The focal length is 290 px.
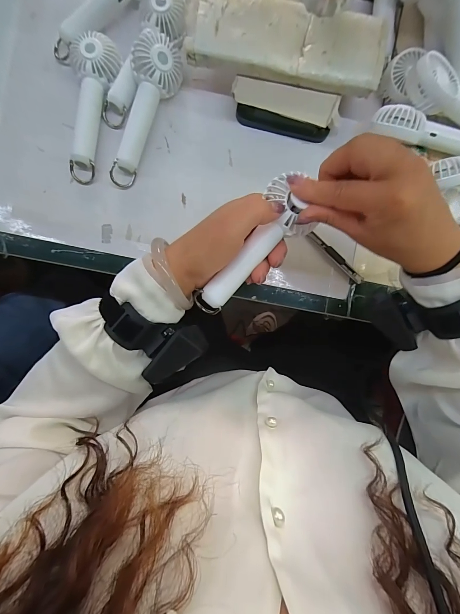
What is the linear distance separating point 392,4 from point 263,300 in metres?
0.38

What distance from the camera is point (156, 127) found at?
350 mm

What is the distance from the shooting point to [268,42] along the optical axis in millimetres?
309

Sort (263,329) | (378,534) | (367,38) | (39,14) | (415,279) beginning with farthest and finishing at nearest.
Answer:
(263,329) → (39,14) → (367,38) → (415,279) → (378,534)

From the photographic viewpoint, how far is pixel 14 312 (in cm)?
57.9

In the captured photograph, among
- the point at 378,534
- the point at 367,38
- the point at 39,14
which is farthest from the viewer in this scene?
the point at 39,14

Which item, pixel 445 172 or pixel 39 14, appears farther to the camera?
pixel 39 14

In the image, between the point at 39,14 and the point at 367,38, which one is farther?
the point at 39,14

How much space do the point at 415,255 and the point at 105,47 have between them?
1.299ft

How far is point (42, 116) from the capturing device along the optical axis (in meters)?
0.35

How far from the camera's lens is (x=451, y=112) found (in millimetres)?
324

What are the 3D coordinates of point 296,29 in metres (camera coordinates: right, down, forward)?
(0.072, -0.299, 0.308)

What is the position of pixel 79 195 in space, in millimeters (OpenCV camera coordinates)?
(-184, -135, 348)

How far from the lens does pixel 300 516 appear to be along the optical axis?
0.603 feet

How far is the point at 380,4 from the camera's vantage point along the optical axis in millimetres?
342

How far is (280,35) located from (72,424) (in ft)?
1.48

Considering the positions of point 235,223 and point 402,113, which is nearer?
point 235,223

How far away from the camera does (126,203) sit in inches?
13.79

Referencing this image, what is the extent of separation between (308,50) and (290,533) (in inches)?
17.30

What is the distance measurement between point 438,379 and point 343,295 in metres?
0.14

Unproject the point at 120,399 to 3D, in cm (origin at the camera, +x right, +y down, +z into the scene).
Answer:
(-11.2, 9.5, 29.3)

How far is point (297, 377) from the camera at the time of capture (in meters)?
0.73

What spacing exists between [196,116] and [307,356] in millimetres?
573
